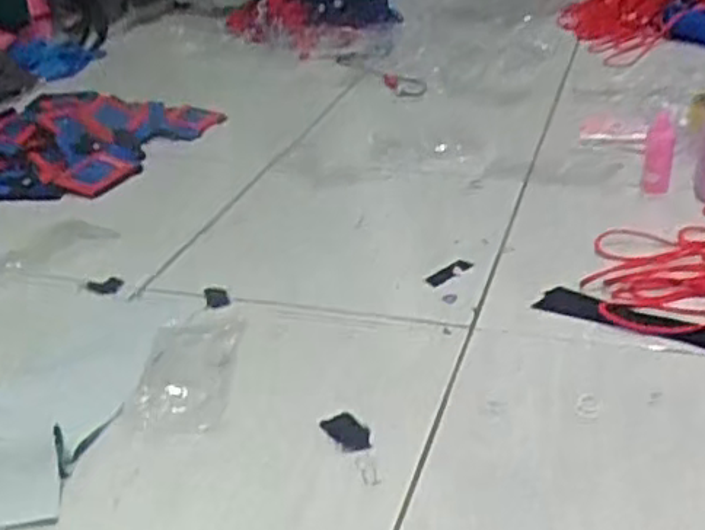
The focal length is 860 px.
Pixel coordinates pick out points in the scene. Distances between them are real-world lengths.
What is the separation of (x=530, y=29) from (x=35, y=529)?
62.05 inches

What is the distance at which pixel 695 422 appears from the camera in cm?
76.3

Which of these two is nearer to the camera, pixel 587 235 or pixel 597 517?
pixel 597 517

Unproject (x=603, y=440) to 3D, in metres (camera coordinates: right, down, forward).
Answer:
(0.219, 0.153, 0.752)

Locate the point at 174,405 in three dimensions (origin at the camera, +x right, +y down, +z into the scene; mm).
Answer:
(-165, 130, 796)

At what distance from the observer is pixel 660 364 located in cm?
82.6

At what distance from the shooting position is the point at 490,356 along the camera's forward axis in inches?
32.90

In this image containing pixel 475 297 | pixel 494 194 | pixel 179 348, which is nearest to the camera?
pixel 179 348

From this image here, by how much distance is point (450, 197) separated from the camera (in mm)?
1256

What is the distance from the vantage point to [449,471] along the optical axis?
71.6 centimetres

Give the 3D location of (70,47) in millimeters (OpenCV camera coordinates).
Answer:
(-612, -473, 1866)

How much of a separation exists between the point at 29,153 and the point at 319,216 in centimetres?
44.8

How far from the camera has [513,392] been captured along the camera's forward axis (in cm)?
79.2

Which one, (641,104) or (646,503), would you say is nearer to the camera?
(646,503)

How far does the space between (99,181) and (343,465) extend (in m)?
0.69

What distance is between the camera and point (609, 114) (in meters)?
1.40

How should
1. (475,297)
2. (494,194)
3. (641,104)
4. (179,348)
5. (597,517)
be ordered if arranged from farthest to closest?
(641,104) > (494,194) > (475,297) > (179,348) > (597,517)

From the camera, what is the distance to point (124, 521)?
0.68m

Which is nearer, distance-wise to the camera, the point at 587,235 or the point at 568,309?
the point at 568,309

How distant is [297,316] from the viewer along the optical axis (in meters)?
0.92

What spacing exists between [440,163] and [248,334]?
0.48 metres

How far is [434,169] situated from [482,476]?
627 mm

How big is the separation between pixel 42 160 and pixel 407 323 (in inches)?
25.76
